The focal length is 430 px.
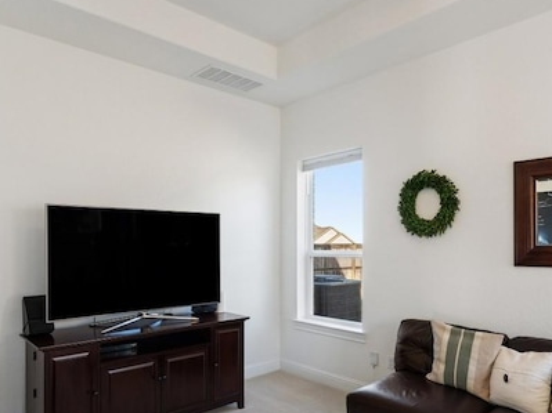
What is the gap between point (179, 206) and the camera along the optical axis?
3862mm

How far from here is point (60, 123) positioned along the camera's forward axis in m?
3.24

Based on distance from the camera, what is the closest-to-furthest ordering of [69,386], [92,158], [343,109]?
[69,386], [92,158], [343,109]

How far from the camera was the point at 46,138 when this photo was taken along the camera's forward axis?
3.18m

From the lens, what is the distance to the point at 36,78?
3167 mm

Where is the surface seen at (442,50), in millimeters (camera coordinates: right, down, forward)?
(1263, -1175, 3393)

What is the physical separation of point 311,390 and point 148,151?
257 cm

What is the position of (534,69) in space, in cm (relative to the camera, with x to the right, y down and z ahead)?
(170, -89, 292)

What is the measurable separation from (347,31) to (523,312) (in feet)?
7.80

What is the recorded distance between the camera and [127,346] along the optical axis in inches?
115

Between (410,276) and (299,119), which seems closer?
(410,276)

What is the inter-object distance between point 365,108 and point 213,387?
2688 millimetres

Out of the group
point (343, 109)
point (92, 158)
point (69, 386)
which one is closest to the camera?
point (69, 386)

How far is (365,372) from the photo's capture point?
3.70 meters

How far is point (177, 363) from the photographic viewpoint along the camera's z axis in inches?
121

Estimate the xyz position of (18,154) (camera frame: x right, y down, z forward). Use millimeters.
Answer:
(-1785, -356, 3045)

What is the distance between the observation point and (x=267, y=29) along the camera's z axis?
3.65 metres

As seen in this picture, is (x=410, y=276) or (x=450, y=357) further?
(x=410, y=276)

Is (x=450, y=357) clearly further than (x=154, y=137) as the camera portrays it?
No

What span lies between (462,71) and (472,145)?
56 cm

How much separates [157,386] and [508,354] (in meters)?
2.30

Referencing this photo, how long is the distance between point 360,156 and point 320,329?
1689 mm

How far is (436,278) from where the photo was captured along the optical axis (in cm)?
331
